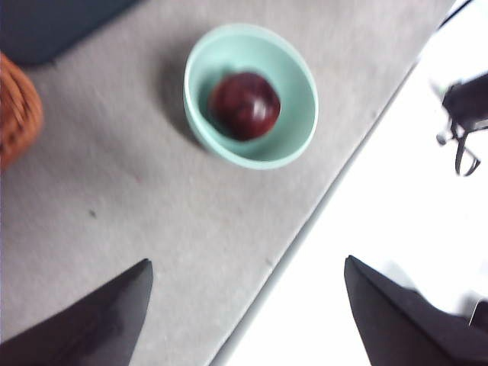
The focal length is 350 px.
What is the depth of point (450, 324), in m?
0.077
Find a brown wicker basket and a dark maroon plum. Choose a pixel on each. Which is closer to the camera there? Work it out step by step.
Brown wicker basket: at (20, 107), depth ≈ 20.7 cm
Dark maroon plum: at (245, 104), depth ≈ 27.9 cm
Compare the depths: 20.7 < 27.9
Closer to the camera: brown wicker basket
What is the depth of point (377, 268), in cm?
37.6
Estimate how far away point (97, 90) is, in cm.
28.6
